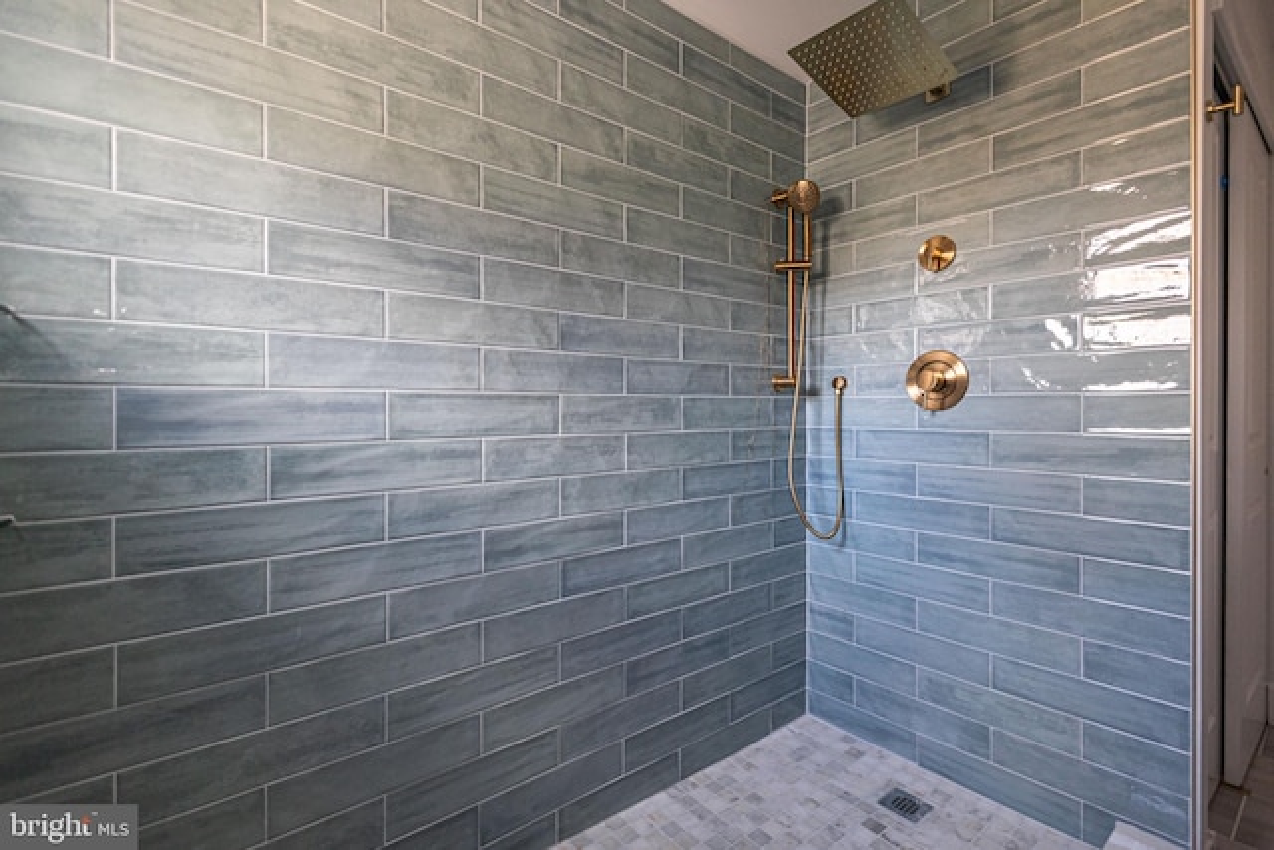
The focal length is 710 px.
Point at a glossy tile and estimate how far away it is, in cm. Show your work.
Location: (243, 301)
Edge pixels: (116, 289), (383, 315)
Size in the image = √((383 - 116)² + (315 - 289)²) = 268 px
Actual size ≈ 43.8 cm
Distance from the camera = focal length · actual size / size in the image = 710 · 43.8 / 268 = 116.0 cm
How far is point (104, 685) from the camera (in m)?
1.068
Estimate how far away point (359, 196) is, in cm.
125.6
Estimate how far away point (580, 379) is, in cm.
153.4
